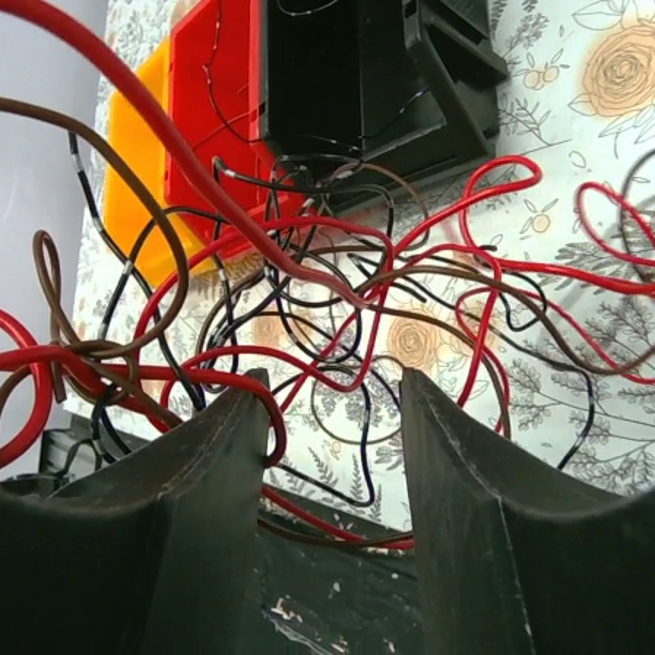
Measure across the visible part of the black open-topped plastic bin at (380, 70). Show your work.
Physical size ≈ 13.7 cm
Edges: (260, 68), (505, 68)
Apparent size = 505 − 260 = 245 px
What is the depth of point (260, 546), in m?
0.424
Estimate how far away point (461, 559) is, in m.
0.074
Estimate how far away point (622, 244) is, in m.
0.251
